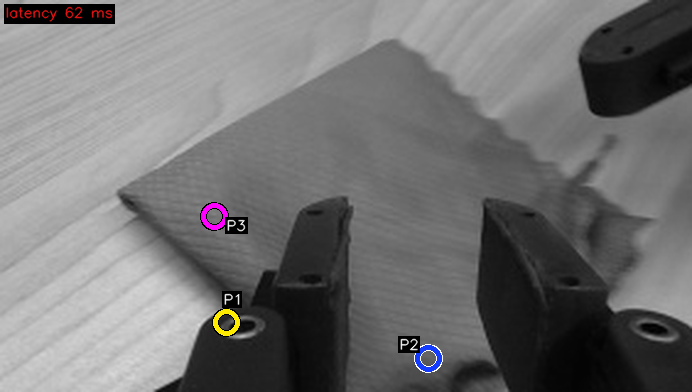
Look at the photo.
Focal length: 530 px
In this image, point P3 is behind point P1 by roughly 4in.
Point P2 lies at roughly 6in from the camera.
